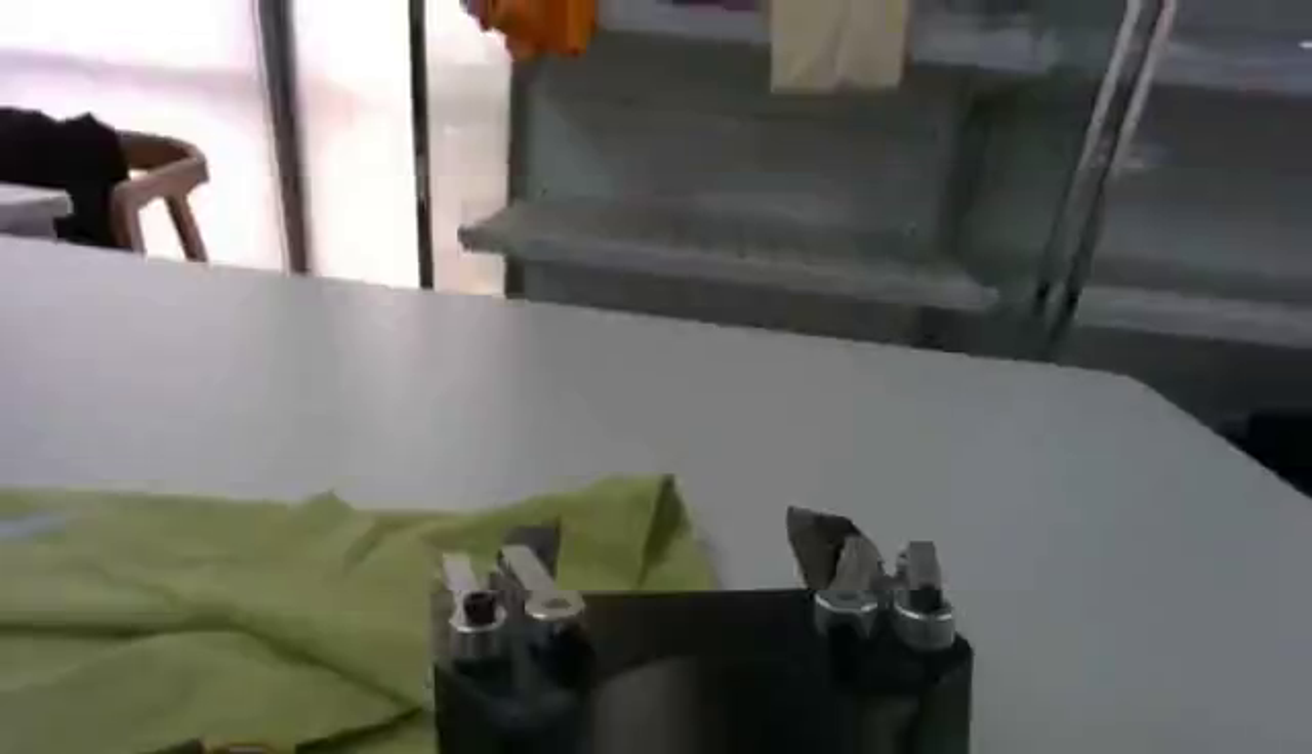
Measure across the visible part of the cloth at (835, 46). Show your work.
Actual size ~ 19.3 cm
Edge pixels: (771, 46), (905, 46)
Apparent size = 905 - 771 = 134 px
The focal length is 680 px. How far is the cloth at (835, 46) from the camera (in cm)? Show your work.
Distance from the camera = focal length * actual size / apparent size = 680 * 19.3 / 134 = 97.9 cm
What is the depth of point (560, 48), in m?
1.012
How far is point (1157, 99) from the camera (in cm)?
125.7
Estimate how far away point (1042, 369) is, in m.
0.576
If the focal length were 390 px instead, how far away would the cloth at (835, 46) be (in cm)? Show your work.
Distance from the camera = focal length * actual size / apparent size = 390 * 19.3 / 134 = 56.2 cm
